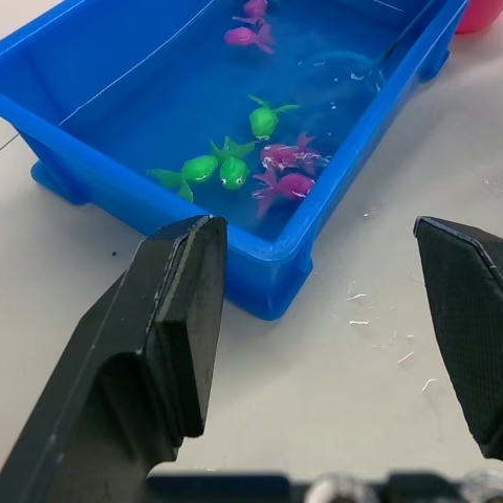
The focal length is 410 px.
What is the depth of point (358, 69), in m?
0.311
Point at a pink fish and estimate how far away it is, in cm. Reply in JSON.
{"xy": [239, 37], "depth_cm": 30.2}
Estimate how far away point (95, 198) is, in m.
0.226
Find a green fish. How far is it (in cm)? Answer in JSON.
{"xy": [265, 115], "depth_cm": 26.2}
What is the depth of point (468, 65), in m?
0.361
